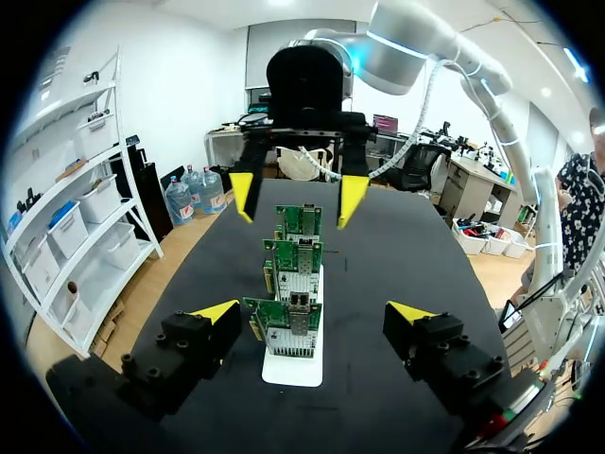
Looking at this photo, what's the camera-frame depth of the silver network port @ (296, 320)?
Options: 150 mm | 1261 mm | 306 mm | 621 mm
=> 150 mm
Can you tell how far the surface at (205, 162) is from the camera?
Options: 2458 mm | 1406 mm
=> 2458 mm
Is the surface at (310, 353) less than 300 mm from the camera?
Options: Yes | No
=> Yes
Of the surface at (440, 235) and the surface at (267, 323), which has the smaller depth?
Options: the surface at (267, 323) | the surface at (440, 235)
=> the surface at (267, 323)
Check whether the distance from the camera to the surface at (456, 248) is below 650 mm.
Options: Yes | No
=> Yes
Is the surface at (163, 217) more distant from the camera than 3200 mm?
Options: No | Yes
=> No
